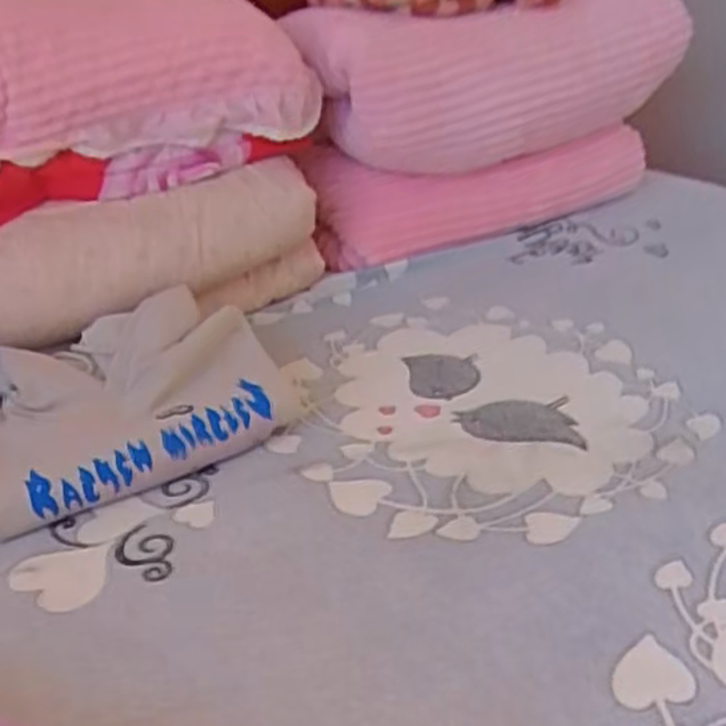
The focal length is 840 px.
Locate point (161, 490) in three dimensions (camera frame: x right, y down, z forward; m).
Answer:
(-0.217, 0.138, 0.894)

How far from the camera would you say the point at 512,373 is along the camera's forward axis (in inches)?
41.74

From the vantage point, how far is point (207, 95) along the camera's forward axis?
46.43 inches

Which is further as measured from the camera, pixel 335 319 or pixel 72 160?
pixel 335 319

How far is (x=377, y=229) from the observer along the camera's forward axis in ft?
4.402

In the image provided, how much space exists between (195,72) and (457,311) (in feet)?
1.614

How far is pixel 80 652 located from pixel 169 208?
617mm

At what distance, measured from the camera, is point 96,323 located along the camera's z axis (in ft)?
3.377

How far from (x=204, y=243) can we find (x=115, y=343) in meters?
0.206

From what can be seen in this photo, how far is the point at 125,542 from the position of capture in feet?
2.750

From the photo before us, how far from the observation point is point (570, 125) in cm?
135.0

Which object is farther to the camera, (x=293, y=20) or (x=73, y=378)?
(x=293, y=20)

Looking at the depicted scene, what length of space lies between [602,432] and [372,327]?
0.391m

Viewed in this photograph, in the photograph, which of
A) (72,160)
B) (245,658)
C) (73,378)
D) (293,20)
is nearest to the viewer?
(245,658)

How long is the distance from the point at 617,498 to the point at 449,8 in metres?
0.810

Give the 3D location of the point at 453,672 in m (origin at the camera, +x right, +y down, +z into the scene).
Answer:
(0.071, 0.244, 0.666)

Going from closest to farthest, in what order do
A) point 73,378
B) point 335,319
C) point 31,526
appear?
1. point 31,526
2. point 73,378
3. point 335,319

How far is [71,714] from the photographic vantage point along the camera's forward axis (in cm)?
65.9

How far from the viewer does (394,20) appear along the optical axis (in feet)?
4.000

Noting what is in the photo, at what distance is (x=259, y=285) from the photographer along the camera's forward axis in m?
1.238

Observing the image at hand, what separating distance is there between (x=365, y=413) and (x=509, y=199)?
0.553m

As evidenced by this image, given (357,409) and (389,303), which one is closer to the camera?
(357,409)

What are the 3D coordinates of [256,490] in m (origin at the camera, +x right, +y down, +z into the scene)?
(-0.115, 0.138, 0.900)
